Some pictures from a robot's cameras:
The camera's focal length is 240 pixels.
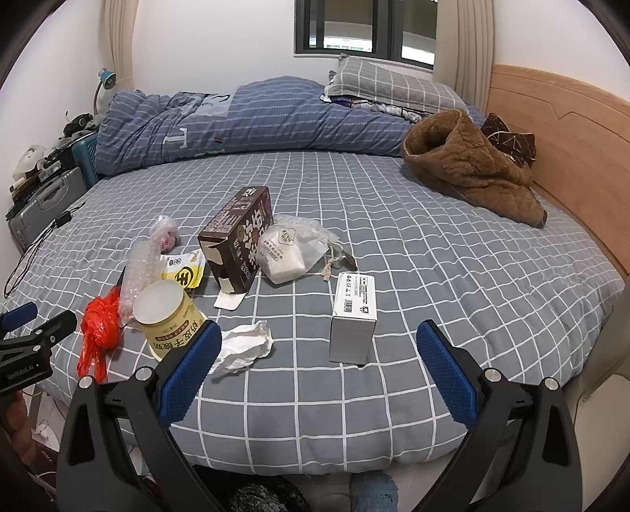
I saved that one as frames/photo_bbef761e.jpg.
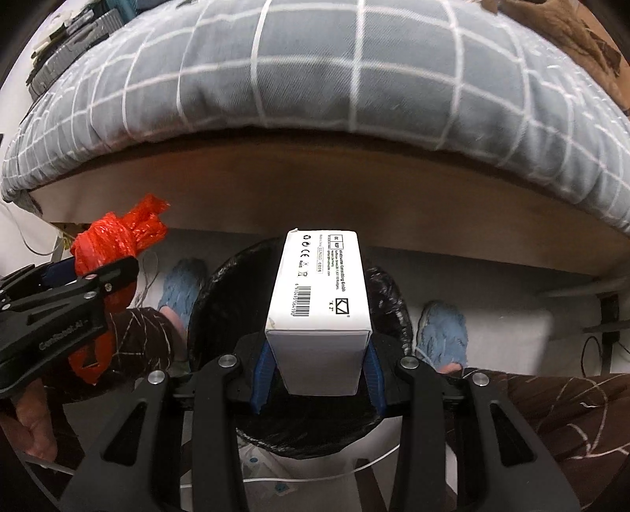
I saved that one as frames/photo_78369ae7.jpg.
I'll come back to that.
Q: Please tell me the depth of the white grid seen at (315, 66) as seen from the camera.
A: 3 inches.
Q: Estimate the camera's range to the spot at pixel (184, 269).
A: 20 inches.
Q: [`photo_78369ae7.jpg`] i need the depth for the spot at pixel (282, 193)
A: 8 inches.
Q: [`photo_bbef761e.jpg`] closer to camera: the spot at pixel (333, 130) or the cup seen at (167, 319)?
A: The cup seen at (167, 319).
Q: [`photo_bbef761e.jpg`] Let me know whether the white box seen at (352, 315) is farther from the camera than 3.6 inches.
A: Yep.
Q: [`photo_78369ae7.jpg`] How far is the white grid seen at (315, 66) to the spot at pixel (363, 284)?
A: 4 inches.
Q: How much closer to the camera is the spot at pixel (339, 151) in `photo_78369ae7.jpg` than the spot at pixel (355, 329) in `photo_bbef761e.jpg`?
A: 2 inches.
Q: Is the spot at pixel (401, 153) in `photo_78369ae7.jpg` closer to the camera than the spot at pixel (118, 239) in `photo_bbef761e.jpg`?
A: Yep.
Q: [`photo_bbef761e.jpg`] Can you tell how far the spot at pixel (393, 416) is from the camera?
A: 8 inches.
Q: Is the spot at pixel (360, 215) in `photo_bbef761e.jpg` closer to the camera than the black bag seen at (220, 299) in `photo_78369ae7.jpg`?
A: Nope.
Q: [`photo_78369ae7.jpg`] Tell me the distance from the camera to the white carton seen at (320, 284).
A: 4 inches.
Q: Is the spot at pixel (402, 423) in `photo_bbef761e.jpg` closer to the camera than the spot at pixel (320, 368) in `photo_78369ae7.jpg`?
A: Nope.
